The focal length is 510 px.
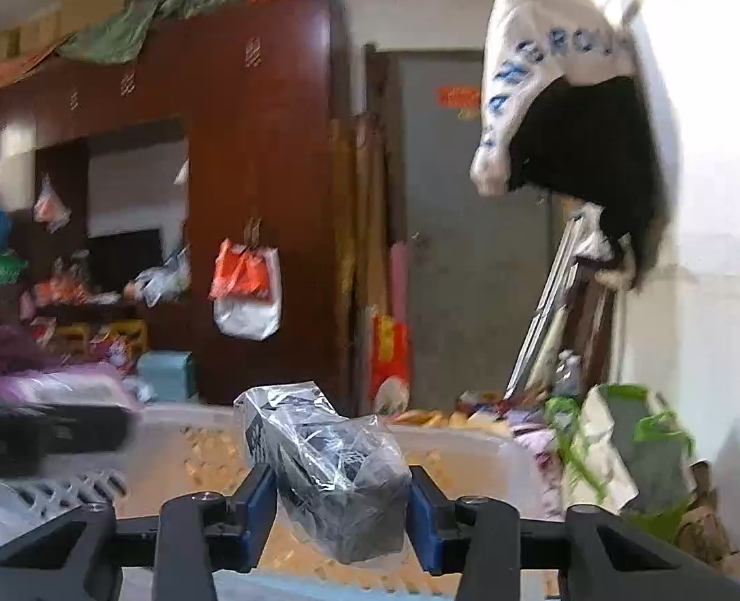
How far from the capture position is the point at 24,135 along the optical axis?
2671 millimetres

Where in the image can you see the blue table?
(365, 599)

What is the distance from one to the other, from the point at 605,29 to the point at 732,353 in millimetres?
952

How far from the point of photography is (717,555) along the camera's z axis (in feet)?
2.148

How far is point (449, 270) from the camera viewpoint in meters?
2.689

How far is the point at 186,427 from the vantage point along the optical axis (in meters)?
0.336

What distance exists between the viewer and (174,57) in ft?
8.051

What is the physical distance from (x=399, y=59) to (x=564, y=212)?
4.197ft

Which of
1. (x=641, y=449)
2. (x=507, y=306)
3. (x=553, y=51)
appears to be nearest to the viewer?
(x=641, y=449)

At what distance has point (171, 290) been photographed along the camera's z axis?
2.616 m

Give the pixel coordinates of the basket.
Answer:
[481, 453]

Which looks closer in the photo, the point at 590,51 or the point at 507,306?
the point at 590,51

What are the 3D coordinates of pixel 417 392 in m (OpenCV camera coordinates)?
(0.260, 0.498, 2.732)

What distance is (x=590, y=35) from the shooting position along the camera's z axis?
3.833 feet

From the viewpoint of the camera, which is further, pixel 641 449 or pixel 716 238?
pixel 716 238

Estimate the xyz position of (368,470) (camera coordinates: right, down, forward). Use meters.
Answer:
(0.000, 0.043, 0.125)

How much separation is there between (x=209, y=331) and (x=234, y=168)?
0.851 meters

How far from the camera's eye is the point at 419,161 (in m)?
2.662

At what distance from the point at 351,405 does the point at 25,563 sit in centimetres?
260.1
